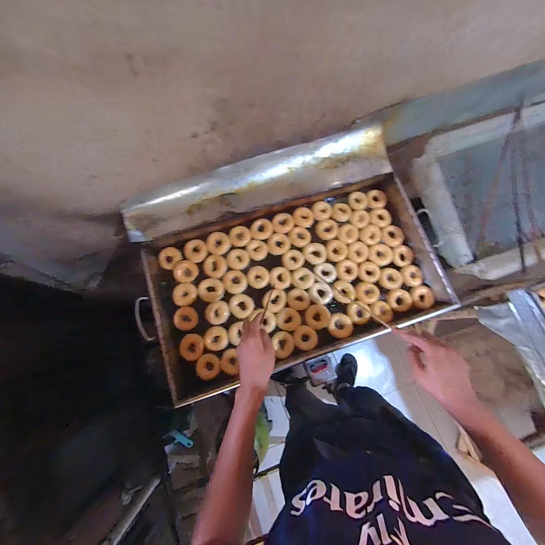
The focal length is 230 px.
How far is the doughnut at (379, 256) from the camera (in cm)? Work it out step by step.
Opposite edges: (369, 255), (393, 255)
Actual span ≈ 8.0 cm
Span in the image = 393 − 369 = 24 px
Depth = focal length × actual span ÷ span in the image = 230 × 8.0 ÷ 24 = 76.7 cm
